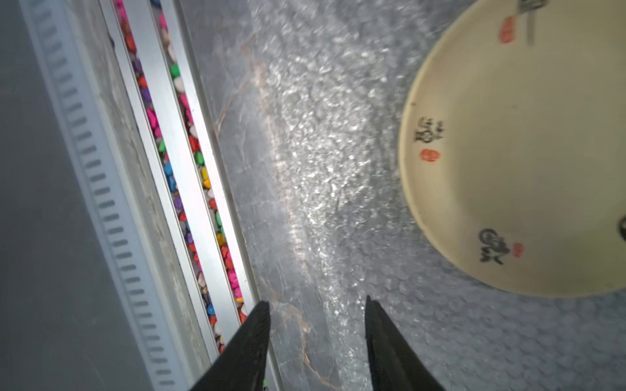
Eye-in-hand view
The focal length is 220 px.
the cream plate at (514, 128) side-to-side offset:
right: 11.3 cm
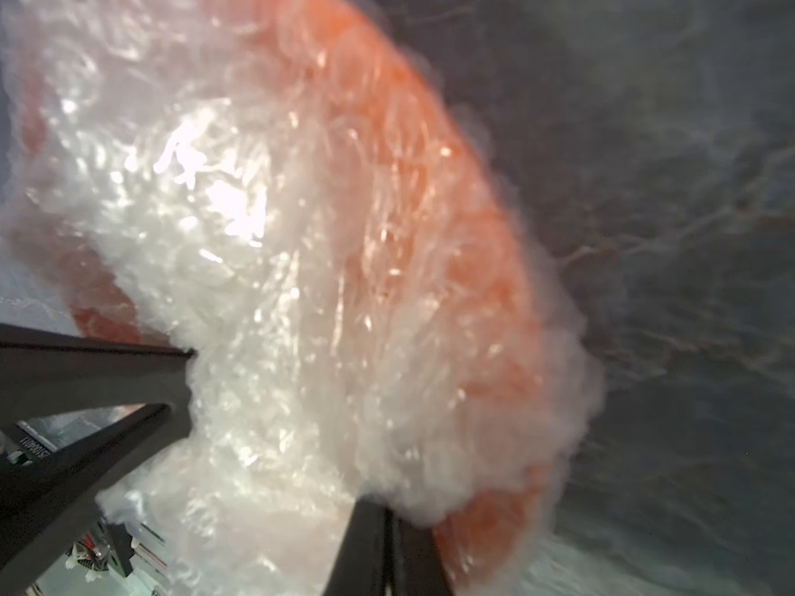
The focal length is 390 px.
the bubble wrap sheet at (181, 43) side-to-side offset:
left: 3.1 cm
